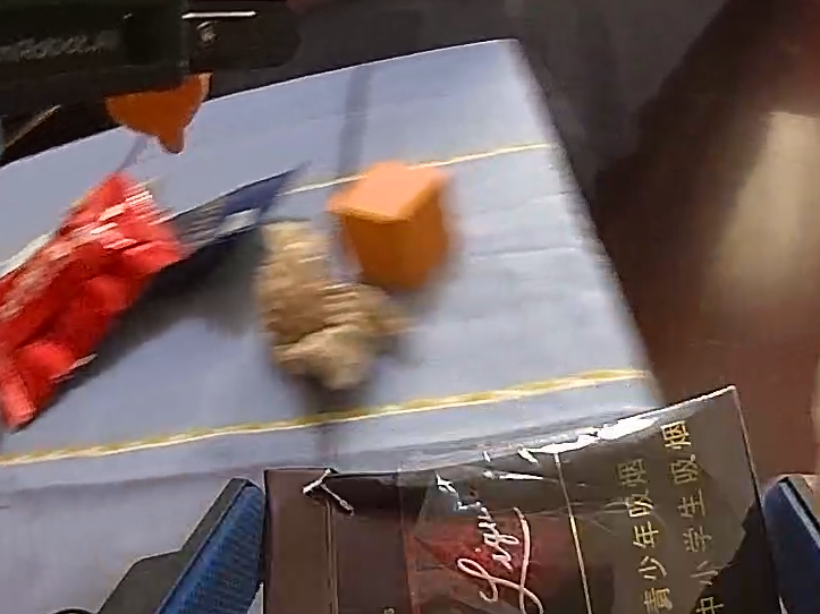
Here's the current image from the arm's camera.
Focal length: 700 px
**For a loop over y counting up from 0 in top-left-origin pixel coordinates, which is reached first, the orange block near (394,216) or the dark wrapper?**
the orange block

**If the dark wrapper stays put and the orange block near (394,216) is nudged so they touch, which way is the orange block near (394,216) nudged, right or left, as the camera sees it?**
right

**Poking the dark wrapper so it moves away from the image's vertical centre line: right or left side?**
left

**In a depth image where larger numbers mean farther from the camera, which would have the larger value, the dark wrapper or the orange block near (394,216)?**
the orange block

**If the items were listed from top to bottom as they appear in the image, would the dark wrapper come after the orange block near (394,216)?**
yes

